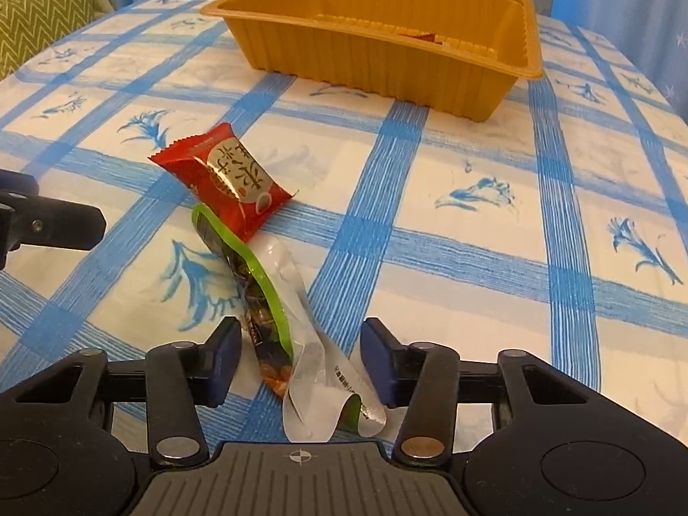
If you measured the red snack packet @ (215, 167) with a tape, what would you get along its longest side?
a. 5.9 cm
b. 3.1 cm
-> a
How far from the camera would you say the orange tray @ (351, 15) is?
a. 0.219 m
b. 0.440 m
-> b
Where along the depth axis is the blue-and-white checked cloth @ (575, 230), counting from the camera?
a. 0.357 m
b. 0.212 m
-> b
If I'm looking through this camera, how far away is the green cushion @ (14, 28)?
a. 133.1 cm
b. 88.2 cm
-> b
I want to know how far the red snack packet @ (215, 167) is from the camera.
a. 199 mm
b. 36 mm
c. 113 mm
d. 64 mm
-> a
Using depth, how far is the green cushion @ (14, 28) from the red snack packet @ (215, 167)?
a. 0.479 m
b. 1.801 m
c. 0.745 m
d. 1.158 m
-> d
